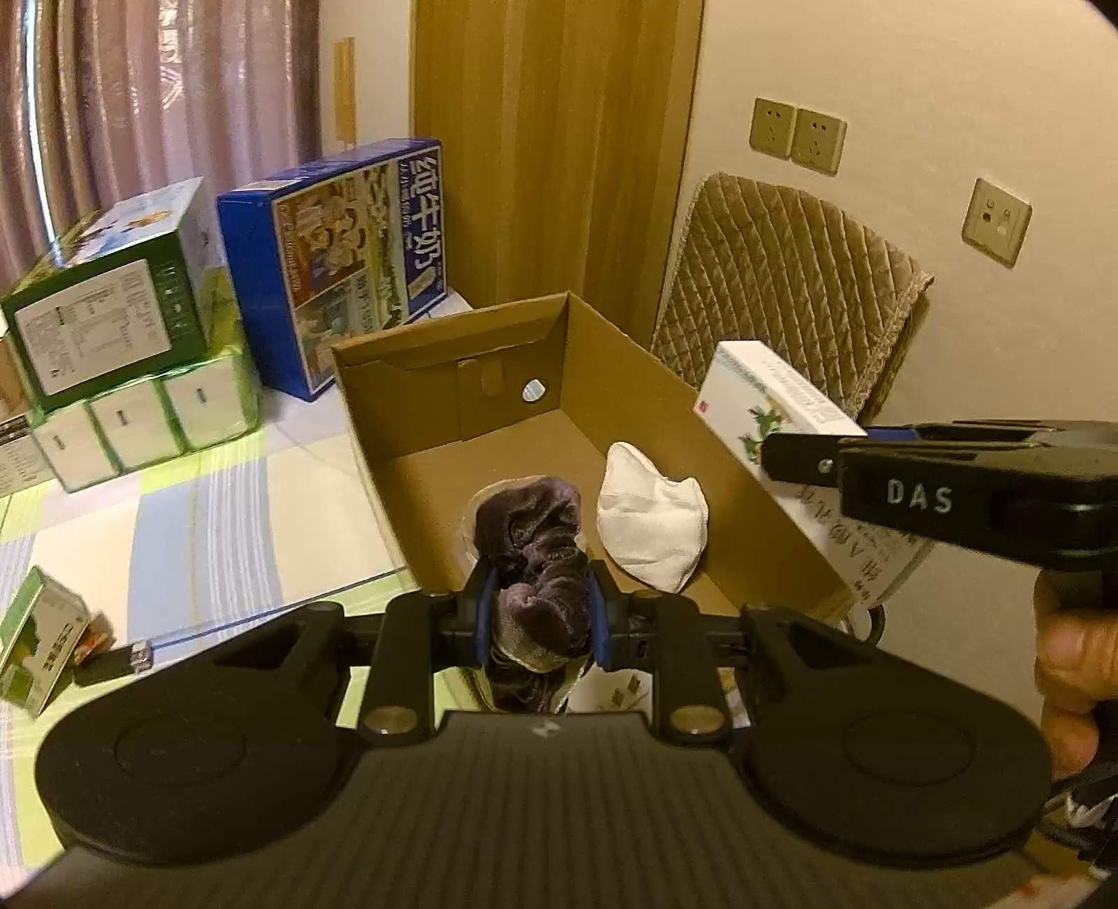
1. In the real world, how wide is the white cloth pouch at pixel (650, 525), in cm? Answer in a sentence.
The width across the white cloth pouch at pixel (650, 525) works out to 9 cm.
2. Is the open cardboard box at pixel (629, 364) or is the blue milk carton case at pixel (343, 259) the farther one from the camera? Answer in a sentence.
Of the open cardboard box at pixel (629, 364) and the blue milk carton case at pixel (343, 259), the one farther from the camera is the blue milk carton case.
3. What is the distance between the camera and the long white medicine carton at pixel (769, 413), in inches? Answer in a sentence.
Seen from the camera, the long white medicine carton at pixel (769, 413) lies at a depth of 8 in.
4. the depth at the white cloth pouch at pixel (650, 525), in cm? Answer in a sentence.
The estimated depth of the white cloth pouch at pixel (650, 525) from the camera is 36 cm.
